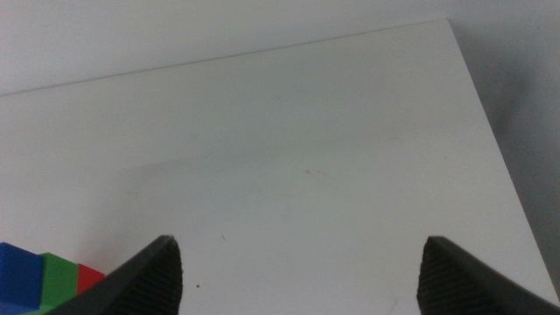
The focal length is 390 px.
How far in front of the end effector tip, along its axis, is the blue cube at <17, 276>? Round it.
Roughly 19 centimetres ahead of the tips.

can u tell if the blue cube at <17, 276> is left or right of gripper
Left for the blue cube at <17, 276>.

